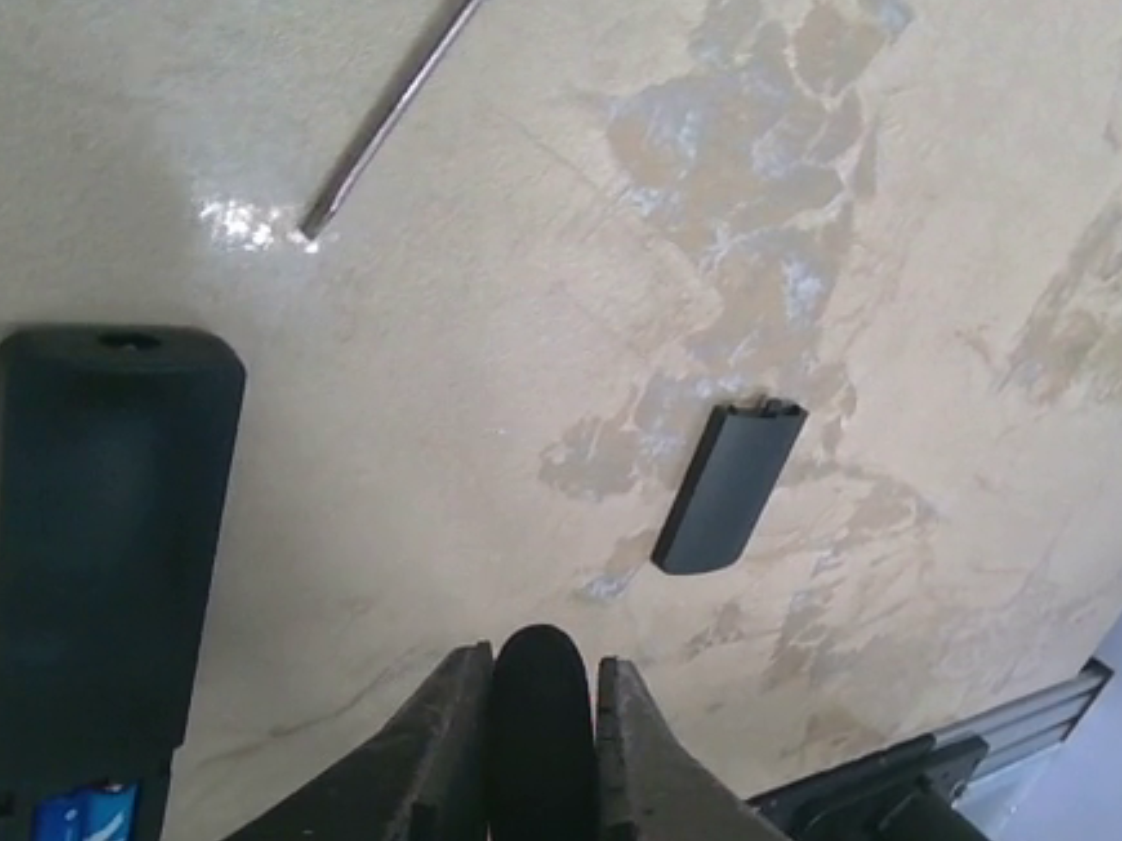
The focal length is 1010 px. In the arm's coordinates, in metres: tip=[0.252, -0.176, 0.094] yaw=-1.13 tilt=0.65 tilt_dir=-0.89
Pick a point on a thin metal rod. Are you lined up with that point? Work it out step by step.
Thin metal rod: pixel (434, 58)
Going straight down, the gripper lands at: (305, 401)
Error right in the picture ≈ 0.033 m
Error up in the picture ≈ 0.061 m
Picture right, in the arm's axes = (cos(yaw), sin(yaw)) = (cos(-1.13), sin(-1.13)) = (0.427, -0.904)
Picture up, in the arm's axes = (-sin(yaw), cos(yaw)) = (0.904, 0.427)
Move = error right · picture right + error up · picture up = 0.033 · (0.427, -0.904) + 0.061 · (0.904, 0.427) = (0.069, -0.004) m
New position = tip + move = (0.252, -0.176) + (0.069, -0.004) = (0.321, -0.180) m
Length of the move = √(0.069² + (-0.004)²) = 0.069 m
Lined up (within 0.02 m)? 0.069 ≥ 0.02, so no
